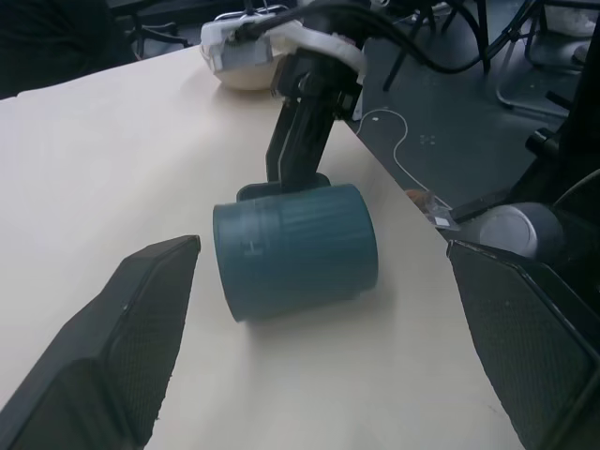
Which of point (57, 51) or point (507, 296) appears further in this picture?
point (57, 51)

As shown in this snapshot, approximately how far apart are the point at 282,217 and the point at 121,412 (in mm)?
166

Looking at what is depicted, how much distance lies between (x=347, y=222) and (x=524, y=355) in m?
0.156

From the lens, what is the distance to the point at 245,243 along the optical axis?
0.702 feet

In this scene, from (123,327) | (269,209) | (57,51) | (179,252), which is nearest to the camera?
(123,327)

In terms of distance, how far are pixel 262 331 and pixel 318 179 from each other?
116mm

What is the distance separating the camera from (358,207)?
0.229 metres

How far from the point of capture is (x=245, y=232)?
0.711ft

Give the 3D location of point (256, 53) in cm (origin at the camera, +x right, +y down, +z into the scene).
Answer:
(-3.0, -11.8, 25.0)

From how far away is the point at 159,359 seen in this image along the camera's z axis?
72 millimetres

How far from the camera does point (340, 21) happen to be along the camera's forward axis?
0.240 meters

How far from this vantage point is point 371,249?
0.729 feet

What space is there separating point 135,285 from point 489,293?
0.074 meters

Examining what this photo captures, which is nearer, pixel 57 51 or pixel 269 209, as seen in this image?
pixel 269 209

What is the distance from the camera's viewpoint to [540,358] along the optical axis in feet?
0.215

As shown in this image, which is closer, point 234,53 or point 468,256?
point 468,256

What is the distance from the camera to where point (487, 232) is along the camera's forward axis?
0.370m

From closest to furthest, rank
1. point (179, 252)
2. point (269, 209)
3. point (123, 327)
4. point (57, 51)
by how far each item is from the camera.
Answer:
1. point (123, 327)
2. point (179, 252)
3. point (269, 209)
4. point (57, 51)

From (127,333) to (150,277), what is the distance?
0.012 meters

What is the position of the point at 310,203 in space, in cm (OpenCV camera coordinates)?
(0.7, -1.4, 23.1)

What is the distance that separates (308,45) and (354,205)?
110mm

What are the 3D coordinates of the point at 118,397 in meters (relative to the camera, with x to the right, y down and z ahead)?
(-0.030, 0.028, 0.060)

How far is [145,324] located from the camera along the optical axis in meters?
0.066
